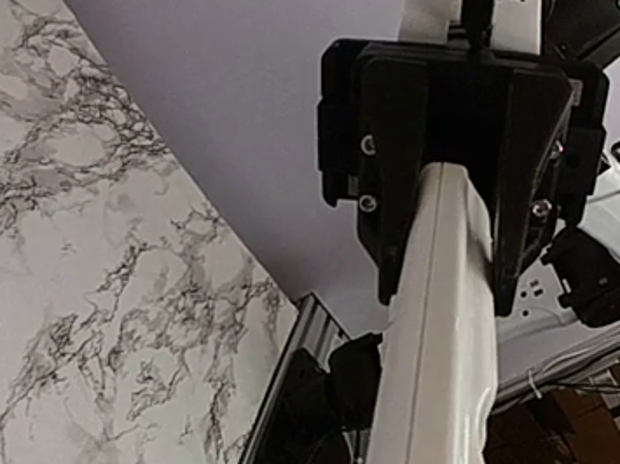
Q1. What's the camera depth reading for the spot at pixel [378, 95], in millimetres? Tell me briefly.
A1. That's 171 millimetres.

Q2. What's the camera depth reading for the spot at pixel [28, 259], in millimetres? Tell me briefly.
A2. That's 477 millimetres.

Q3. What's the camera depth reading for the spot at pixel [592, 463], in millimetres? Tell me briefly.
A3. That's 2252 millimetres.

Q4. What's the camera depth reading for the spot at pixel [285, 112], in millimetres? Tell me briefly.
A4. That's 736 millimetres.

